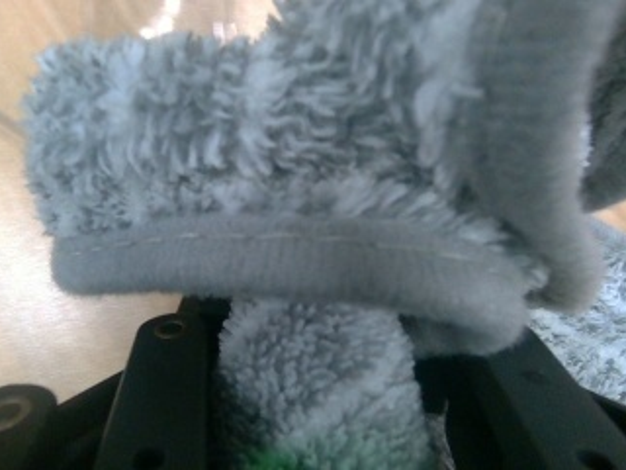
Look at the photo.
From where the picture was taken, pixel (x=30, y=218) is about 11.6 cm away.
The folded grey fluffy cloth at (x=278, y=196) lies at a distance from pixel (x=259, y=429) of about 3.4 cm.
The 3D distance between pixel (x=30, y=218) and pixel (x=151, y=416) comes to 9.1 cm.
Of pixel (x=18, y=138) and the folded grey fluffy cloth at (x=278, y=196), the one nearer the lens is the folded grey fluffy cloth at (x=278, y=196).
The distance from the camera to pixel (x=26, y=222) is 11.5 cm.
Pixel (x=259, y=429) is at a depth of 6.2 cm.
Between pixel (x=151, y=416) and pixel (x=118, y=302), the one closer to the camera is pixel (x=151, y=416).
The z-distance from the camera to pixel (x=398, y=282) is 6.3 cm.
